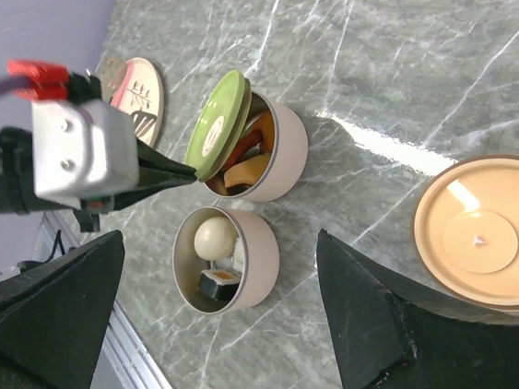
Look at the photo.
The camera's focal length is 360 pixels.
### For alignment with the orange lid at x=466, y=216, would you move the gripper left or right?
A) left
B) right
B

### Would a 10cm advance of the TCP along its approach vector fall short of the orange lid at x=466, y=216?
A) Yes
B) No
B

